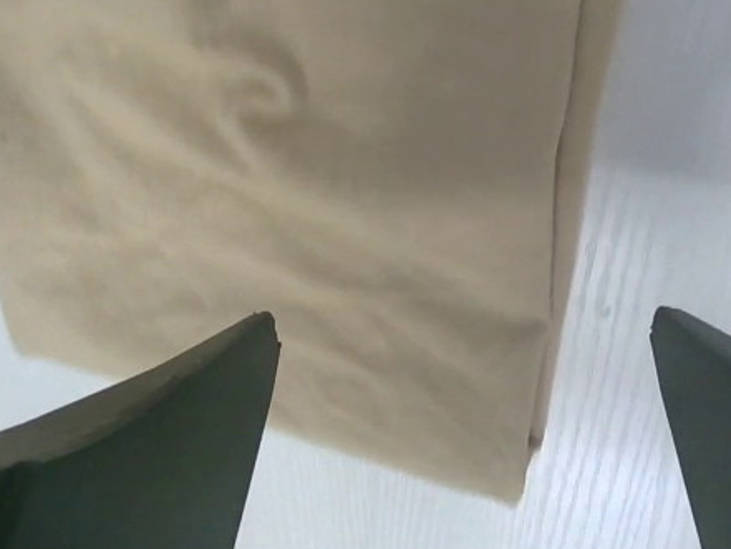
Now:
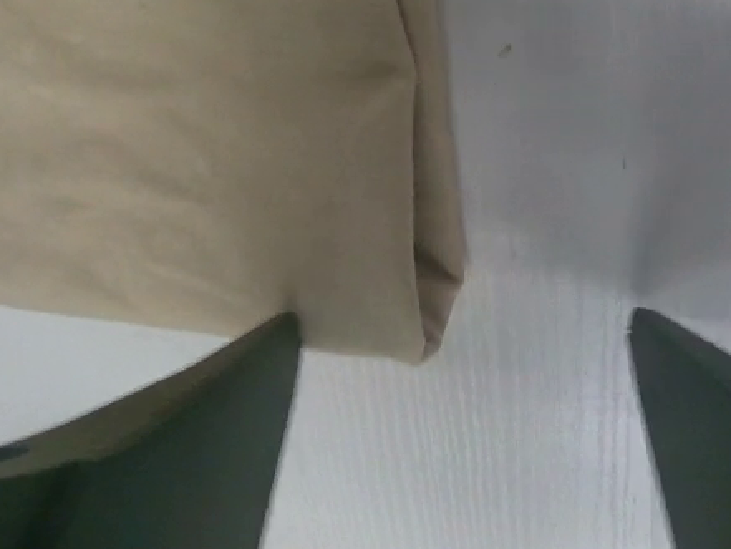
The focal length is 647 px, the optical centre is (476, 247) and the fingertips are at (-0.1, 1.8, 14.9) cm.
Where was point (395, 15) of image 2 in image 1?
[545, 280]
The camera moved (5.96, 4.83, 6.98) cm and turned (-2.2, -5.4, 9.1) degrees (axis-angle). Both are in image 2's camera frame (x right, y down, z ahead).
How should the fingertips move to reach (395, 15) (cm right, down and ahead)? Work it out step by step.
Match in image 1: (545, 280)
Lens distortion: small
Without the rotation = (545, 280) rotated by (2.2, 5.4, -9.1) degrees = (610, 239)
Parallax in y = 239 − 15 = 224 px
Pixels from centre = 239 − 247 = -8 px
Depth = (focal length × move down − pixels from centre × move ahead) / parallax = (647 × 4.83 − (-8) × 6.98) / 224 = (3125.01 − (-55.84)) / 224 = 3180.85 / 224 = 14.2 cm
Right of the camera = (x − centre x) × depth / focal length = (395 − 476) × 14.2 / 647 = -1.8 cm
Down from the camera = (y − centre y) × depth / focal length = (15 − 247) × 14.2 / 647 = -5.1 cm
Offset = (right, down, depth) − fingertips = (-1.8, -5.1, 14.2) − (-0.1, 1.8, 14.9) = (-1.7, -6.9, -0.7) cm
Between the fingers? no
